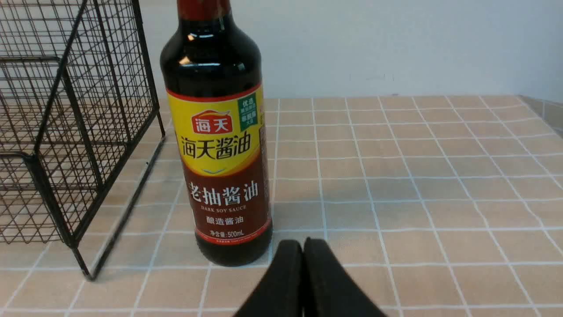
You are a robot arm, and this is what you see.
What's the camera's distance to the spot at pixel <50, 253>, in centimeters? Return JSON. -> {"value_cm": 36.1}
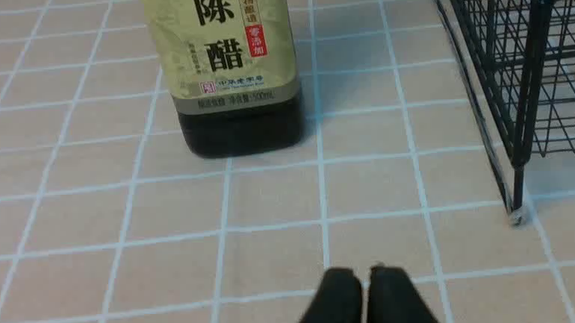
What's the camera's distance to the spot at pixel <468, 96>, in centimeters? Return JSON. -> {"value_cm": 37.9}
